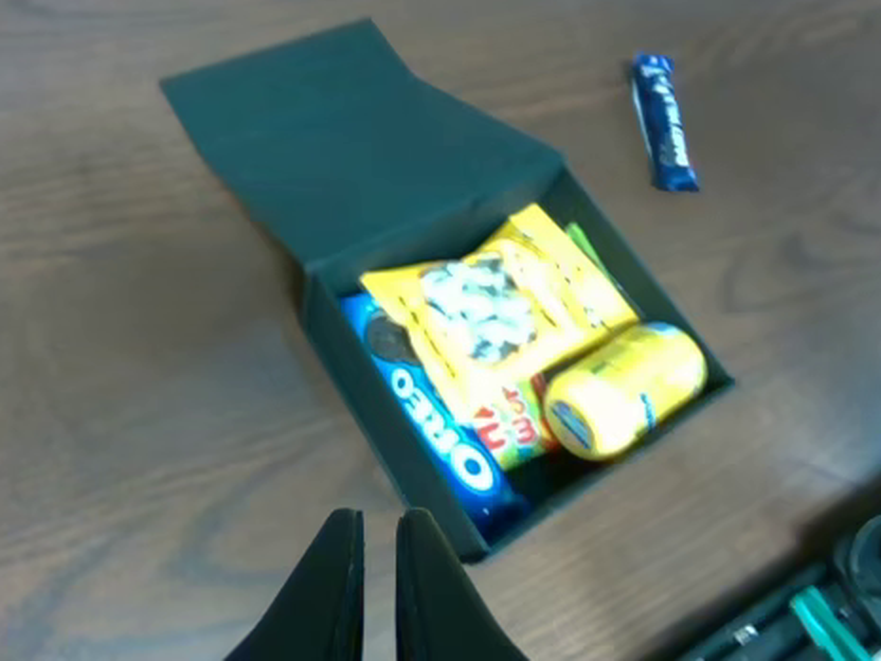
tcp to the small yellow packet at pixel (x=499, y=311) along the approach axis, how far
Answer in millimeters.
roughly 291 mm
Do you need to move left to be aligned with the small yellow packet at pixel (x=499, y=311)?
no
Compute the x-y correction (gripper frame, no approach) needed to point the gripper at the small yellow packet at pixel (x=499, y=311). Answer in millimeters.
right by 80 mm, down by 98 mm
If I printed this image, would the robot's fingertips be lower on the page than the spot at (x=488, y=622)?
no
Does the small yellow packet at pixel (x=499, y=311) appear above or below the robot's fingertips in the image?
above
